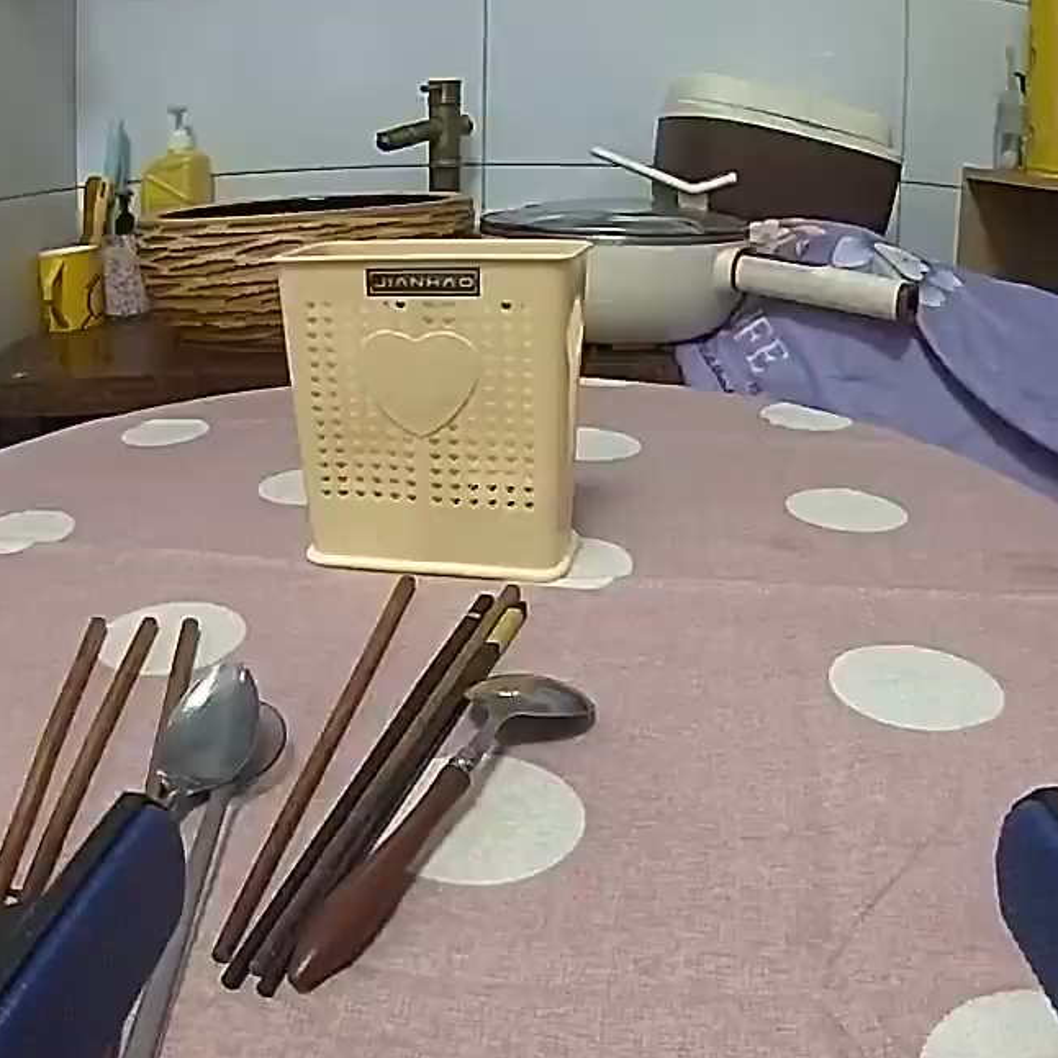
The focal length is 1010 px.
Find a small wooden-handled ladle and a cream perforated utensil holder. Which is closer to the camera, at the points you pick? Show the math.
Small wooden-handled ladle: pixel (354, 916), depth ≈ 25.2 cm
Cream perforated utensil holder: pixel (426, 352), depth ≈ 44.7 cm
Comparison: 25.2 < 44.7
Closer to the camera: small wooden-handled ladle
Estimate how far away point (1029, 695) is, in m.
0.374
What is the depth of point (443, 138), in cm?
120.4
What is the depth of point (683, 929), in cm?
26.1
